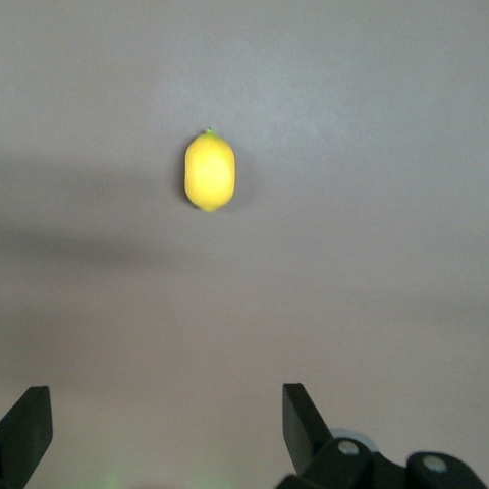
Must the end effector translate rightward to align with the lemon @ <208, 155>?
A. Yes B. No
A.
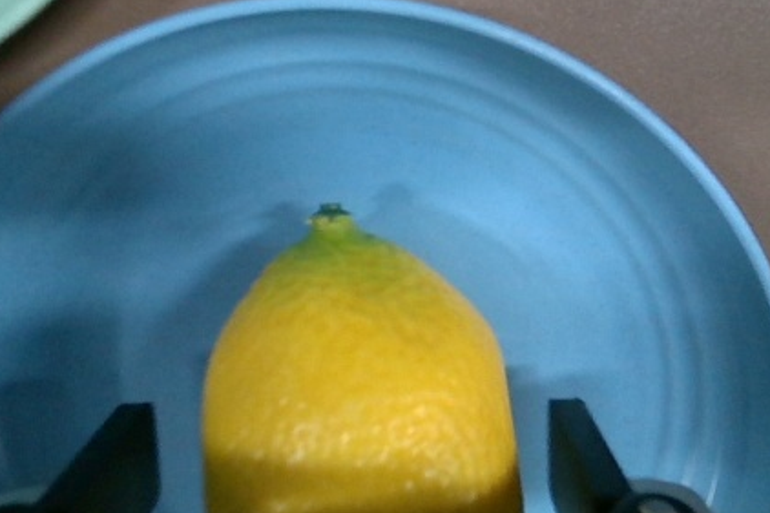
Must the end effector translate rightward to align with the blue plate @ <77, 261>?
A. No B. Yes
A.
